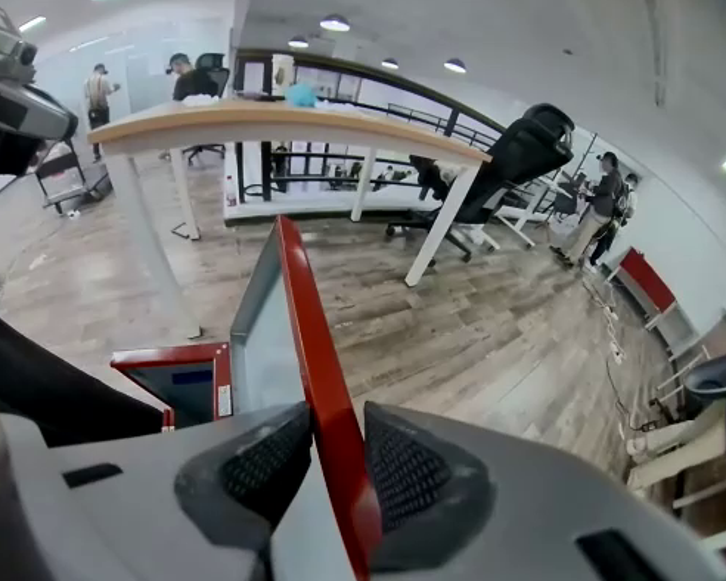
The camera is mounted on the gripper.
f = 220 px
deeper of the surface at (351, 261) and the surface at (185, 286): The surface at (351, 261)
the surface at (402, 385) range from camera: 850 mm
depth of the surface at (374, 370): 863 mm
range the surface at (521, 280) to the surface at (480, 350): 1054 mm
